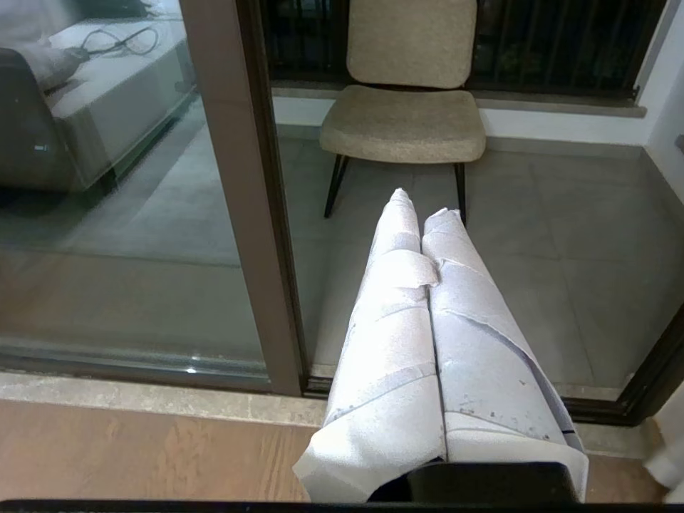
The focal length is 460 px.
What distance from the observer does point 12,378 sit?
4.598 ft

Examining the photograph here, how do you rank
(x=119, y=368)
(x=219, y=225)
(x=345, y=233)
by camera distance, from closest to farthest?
(x=219, y=225), (x=119, y=368), (x=345, y=233)

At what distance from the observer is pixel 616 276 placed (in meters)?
1.676

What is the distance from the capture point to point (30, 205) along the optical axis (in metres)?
1.000

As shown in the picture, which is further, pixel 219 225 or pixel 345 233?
pixel 345 233

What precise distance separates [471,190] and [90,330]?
1.562 meters

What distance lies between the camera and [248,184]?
0.858 meters

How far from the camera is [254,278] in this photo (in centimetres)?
102.8

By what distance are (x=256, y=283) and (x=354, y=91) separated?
4.190 feet

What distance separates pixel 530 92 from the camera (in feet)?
7.498

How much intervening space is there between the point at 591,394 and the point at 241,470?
1027 millimetres

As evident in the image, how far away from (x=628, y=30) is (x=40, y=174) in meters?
2.387

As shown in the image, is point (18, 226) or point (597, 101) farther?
point (597, 101)

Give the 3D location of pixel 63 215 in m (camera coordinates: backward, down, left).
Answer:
(-1.004, -0.085, 0.577)

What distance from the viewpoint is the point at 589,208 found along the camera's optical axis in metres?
1.969

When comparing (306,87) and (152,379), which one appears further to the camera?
(306,87)

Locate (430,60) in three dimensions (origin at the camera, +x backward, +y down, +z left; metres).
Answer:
(-1.974, -0.849, -0.387)

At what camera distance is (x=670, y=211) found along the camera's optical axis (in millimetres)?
1923

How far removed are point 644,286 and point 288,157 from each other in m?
1.622

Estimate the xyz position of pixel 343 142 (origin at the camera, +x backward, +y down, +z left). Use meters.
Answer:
(-1.793, -0.440, -0.011)

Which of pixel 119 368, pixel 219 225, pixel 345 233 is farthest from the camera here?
pixel 345 233

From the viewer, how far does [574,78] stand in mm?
2225

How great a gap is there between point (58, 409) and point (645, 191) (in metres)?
2.450
